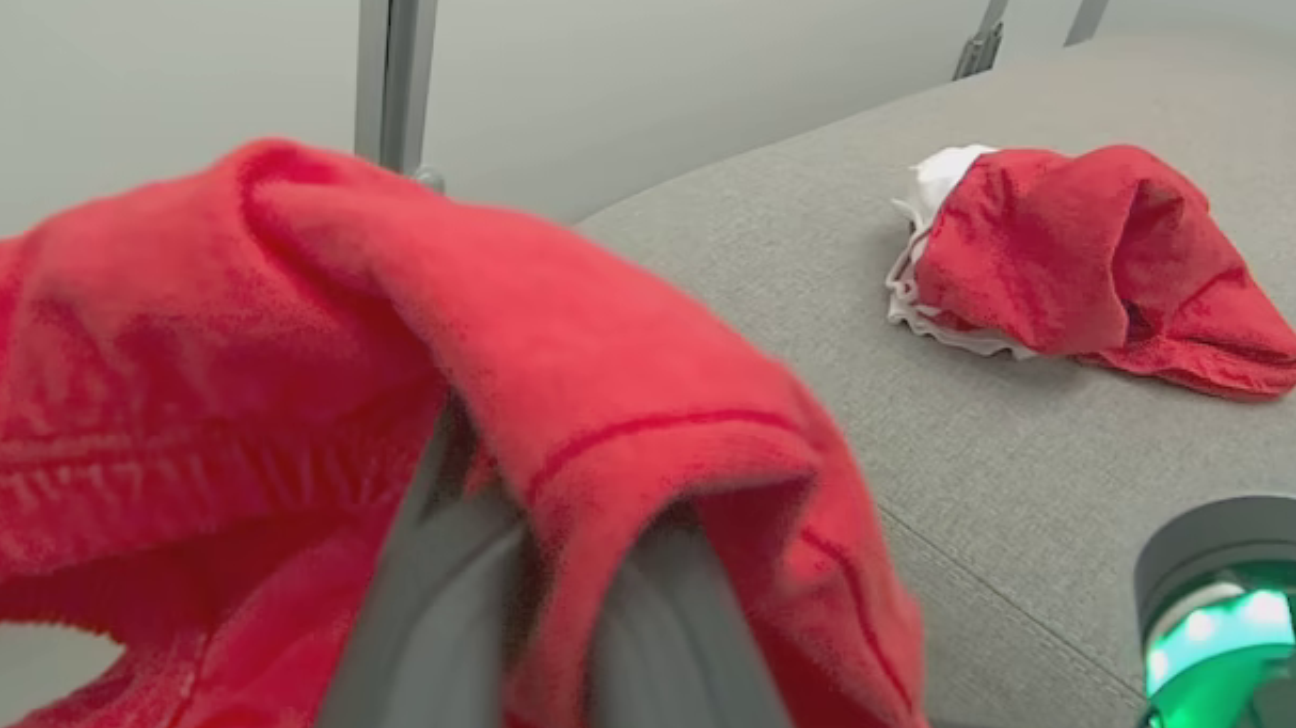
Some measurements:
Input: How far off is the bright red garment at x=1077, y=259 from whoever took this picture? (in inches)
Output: 17.4
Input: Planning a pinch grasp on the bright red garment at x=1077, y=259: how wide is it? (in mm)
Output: 95
